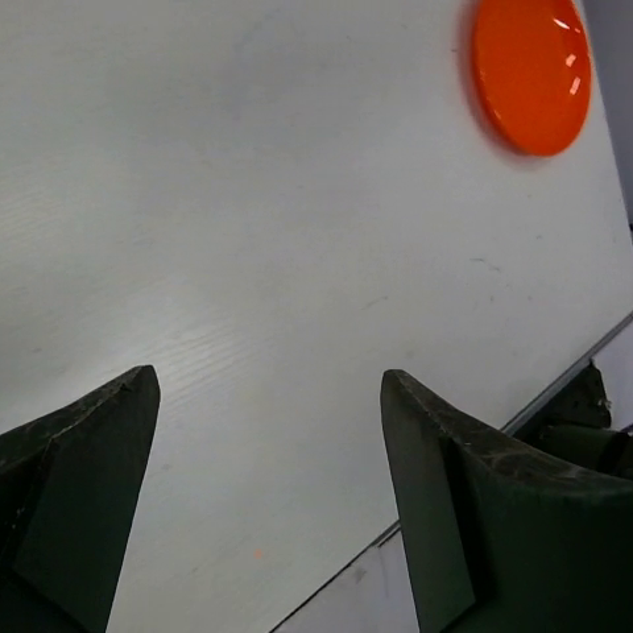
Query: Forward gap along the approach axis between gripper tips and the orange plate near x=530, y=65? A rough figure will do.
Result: 36 centimeters
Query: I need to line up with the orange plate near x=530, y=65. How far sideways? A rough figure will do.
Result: Right 21 centimeters
